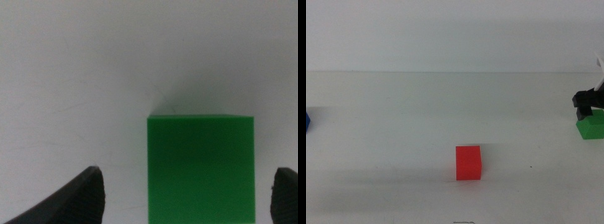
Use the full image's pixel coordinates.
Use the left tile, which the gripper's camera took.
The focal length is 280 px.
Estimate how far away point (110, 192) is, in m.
0.170
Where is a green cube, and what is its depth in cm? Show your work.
Location: (200, 168)
Endpoints: (147, 170), (253, 169)
Span in the image = √((253 - 147)² + (170 - 169)²) = 106 px
Real span ≈ 4.8 cm
Distance = focal length × real span / span in the image = 280 × 4.8 / 106 = 12.7 cm
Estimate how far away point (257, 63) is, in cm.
17.5
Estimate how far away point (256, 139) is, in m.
0.175
